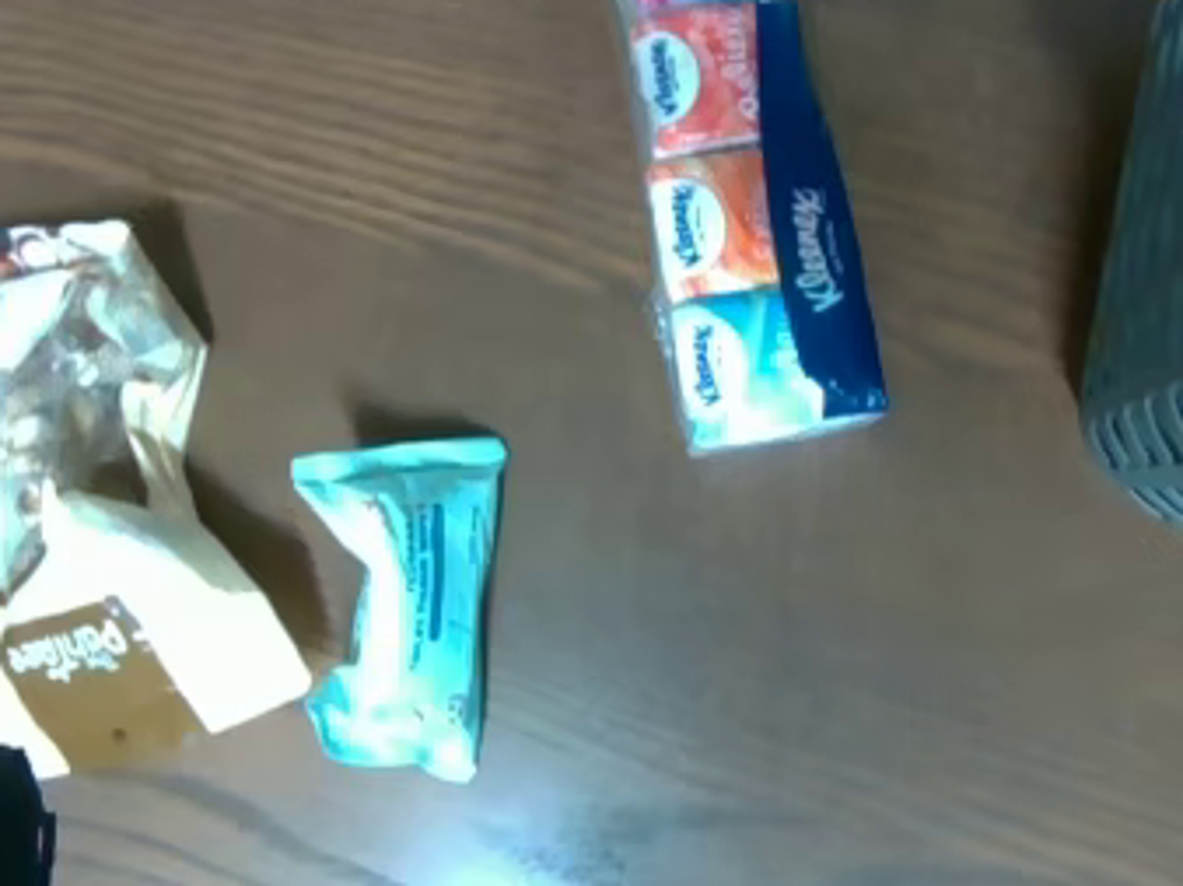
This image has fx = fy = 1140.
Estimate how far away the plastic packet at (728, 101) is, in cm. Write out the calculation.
Physical span ≈ 6.4 cm
Endpoints: (638, 119), (810, 85)
Apparent span = √((810 − 638)² + (119 − 85)²) = 175 px
Depth = focal length × physical span / apparent span = 1140 × 6.4 / 175 = 41.7 cm
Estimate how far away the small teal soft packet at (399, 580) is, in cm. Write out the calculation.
Physical span ≈ 11.8 cm
Endpoints: (399, 446), (399, 765)
Apparent span = 765 − 446 = 319 px
Depth = focal length × physical span / apparent span = 1140 × 11.8 / 319 = 42.2 cm
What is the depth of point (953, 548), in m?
0.447
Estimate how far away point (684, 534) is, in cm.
45.5
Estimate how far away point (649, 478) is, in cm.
45.9
